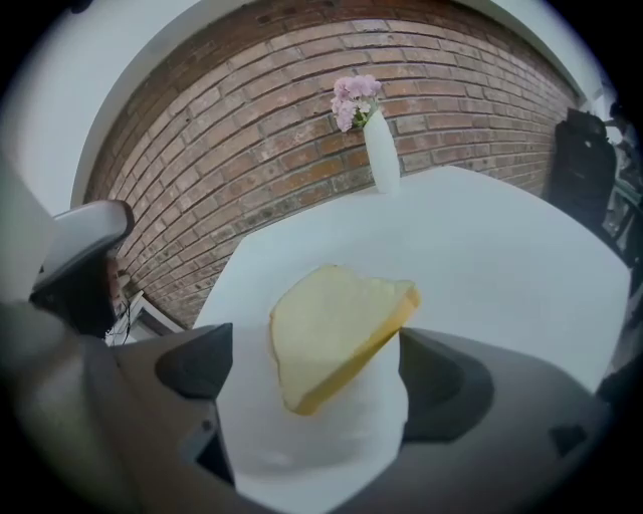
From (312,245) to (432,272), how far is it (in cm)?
21.8

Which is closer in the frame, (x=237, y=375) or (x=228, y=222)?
(x=237, y=375)

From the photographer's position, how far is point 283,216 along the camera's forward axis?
0.493m

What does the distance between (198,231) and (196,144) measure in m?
0.312

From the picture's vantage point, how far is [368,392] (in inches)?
3.95

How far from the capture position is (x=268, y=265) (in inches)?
12.30

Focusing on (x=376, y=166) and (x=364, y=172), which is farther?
(x=364, y=172)

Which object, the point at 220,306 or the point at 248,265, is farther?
the point at 248,265

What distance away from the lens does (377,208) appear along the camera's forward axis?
1.090 ft

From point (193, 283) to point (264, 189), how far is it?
62.8cm

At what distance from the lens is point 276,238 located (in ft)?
1.324

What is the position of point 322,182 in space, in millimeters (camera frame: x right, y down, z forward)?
(14, -223, 436)

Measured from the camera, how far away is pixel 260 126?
0.329 meters

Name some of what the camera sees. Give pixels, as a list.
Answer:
- bread (337, 330)
- plate (323, 446)

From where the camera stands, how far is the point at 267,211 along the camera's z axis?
0.479 m

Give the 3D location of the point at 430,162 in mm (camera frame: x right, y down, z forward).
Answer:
(383, -317, 398)

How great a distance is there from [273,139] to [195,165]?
0.266m

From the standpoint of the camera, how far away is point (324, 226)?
1.173ft
